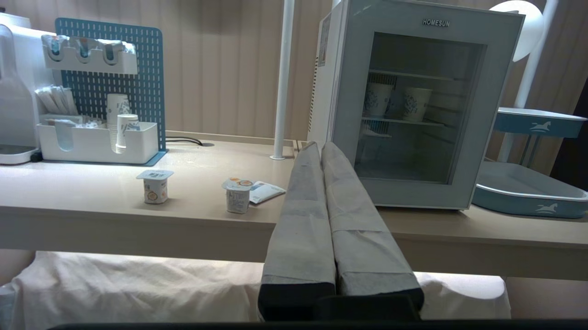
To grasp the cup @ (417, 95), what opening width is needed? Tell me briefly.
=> Measured across, the cup @ (417, 95) comes to 5.9 centimeters.
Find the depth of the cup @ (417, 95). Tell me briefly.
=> Looking through the camera, the cup @ (417, 95) is about 80.0 centimeters away.
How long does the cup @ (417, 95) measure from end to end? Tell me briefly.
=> The estimate for the length of the cup @ (417, 95) is 9.0 centimeters.
